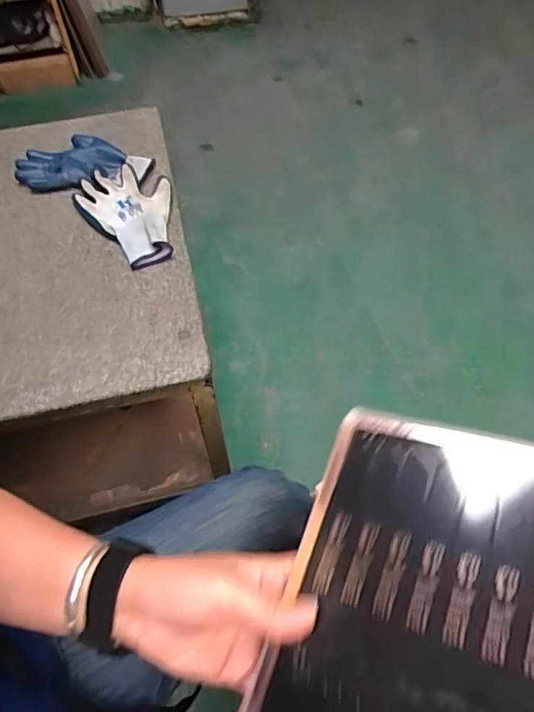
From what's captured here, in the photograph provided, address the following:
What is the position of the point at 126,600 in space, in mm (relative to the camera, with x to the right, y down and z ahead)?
(-88, 152, 332)

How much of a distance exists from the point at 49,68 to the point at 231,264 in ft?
3.670

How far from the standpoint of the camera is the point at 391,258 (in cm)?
148.6

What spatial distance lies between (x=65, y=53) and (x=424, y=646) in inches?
83.84

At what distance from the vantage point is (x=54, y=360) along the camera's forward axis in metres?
0.639

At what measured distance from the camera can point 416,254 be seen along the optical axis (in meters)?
1.486

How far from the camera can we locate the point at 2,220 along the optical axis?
0.775 metres

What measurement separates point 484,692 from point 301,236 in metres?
1.339

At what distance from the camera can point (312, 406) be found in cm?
123.6

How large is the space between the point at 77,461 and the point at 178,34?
1980 millimetres

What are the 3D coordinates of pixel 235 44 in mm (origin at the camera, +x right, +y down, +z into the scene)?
(-132, -1295, 2143)

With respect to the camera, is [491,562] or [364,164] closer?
[491,562]

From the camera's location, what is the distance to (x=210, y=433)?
0.750 m

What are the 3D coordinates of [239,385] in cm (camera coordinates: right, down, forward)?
(-6.4, 6.8, 122.2)

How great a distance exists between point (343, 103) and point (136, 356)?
62.29 inches

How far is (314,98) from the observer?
188.8cm

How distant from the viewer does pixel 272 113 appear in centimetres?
191.7

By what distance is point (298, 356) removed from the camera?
1.299 meters

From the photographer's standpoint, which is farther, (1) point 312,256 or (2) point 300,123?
(2) point 300,123

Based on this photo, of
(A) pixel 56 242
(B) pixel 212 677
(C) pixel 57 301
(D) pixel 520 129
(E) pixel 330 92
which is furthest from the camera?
(E) pixel 330 92

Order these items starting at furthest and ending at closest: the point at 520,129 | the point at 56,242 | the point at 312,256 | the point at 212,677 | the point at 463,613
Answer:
the point at 520,129
the point at 312,256
the point at 56,242
the point at 212,677
the point at 463,613

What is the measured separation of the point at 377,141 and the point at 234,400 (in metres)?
1.111
